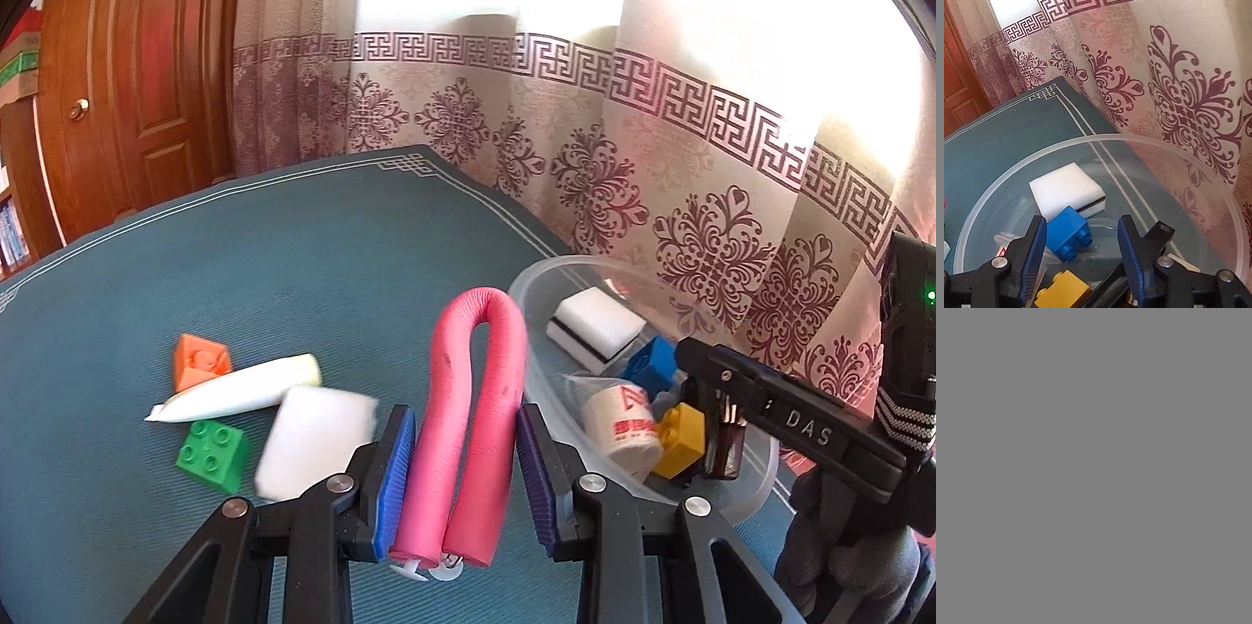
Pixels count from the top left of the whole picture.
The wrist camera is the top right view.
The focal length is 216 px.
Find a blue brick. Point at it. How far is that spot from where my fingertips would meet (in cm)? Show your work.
Where the fingertips would meet: pixel (1084, 226), depth ≈ 12.9 cm
Blue brick: pixel (1067, 234), depth ≈ 13.7 cm
Forward = object depth - fingertip depth = 13.7 - 12.9 = 0.8 cm
Right of the fingertips ≈ -1.1 cm
Down from the fingertips ≈ 0.8 cm
Total distance = √(forward² + right² + down²) = √(0.8² + (-1.1)² + 0.8²) = 1.6 cm
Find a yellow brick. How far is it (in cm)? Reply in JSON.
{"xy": [1063, 297], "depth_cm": 11.2}
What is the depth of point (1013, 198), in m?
0.21
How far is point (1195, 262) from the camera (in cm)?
13.7
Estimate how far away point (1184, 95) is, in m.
0.14
